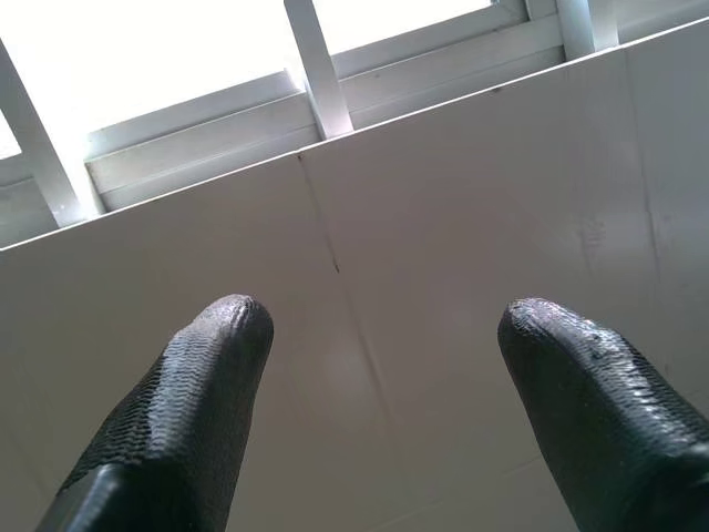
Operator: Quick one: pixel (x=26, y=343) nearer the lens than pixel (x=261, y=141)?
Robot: yes
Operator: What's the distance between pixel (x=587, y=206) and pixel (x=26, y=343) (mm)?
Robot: around 320 mm
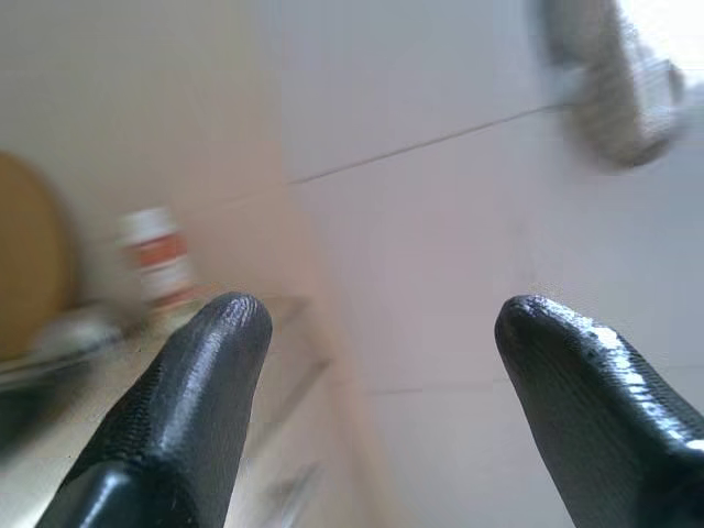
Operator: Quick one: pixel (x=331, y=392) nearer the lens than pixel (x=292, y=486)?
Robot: no
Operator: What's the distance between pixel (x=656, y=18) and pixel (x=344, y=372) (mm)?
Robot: around 425 mm
